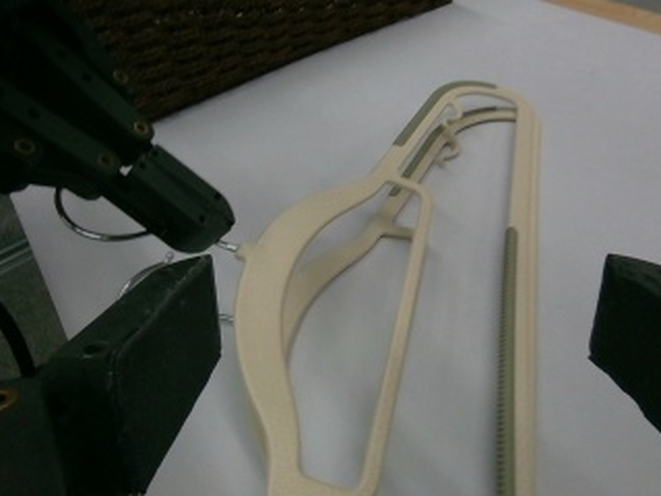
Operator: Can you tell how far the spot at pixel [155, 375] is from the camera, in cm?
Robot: Its depth is about 7.2 centimeters.
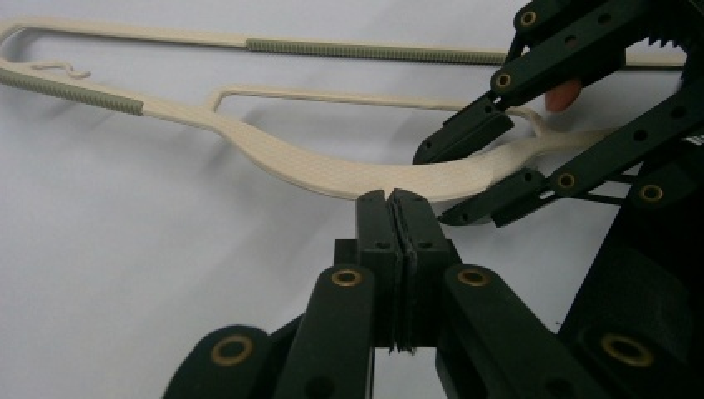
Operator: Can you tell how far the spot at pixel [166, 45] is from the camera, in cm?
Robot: Its depth is about 20.6 centimeters.
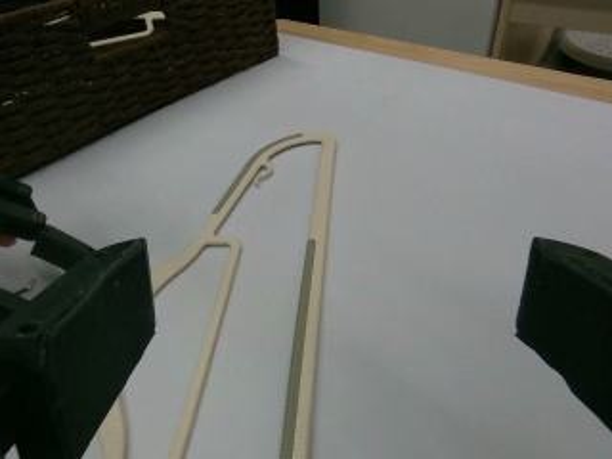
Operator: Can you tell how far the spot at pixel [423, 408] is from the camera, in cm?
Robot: Its depth is about 19.3 centimeters.
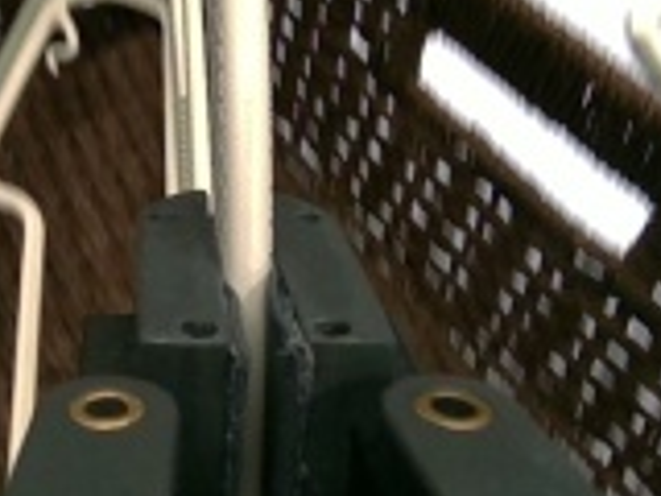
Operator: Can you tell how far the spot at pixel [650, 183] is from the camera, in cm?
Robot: Its depth is about 23.3 centimeters.
